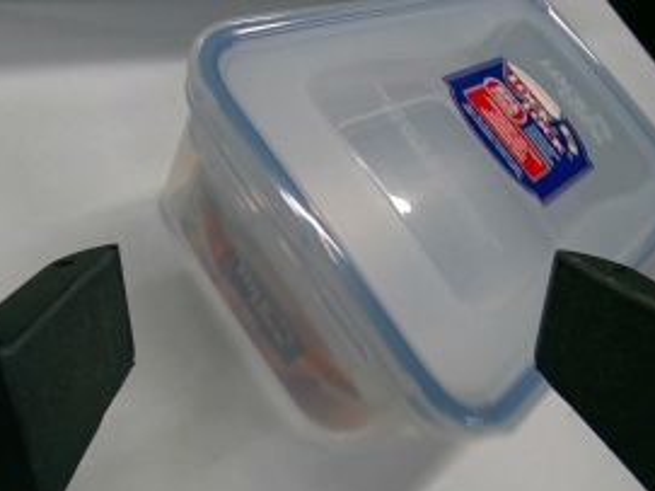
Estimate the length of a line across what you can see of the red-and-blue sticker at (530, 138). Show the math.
True size ~ 4.9 cm
Edge pixels: (477, 69), (567, 185)
Size in pixels = sqrt((567 - 477)**2 + (185 - 69)**2) = 147 px
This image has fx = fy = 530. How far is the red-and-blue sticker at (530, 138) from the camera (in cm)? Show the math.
Distance = focal length * true size / size in pixels = 530 * 4.9 / 147 = 17.7 cm
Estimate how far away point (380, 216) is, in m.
0.131
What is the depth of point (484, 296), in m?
0.134
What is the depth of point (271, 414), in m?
0.170
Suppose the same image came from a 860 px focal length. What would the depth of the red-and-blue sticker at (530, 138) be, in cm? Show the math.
Distance = focal length * true size / size in pixels = 860 * 4.9 / 147 = 28.7 cm
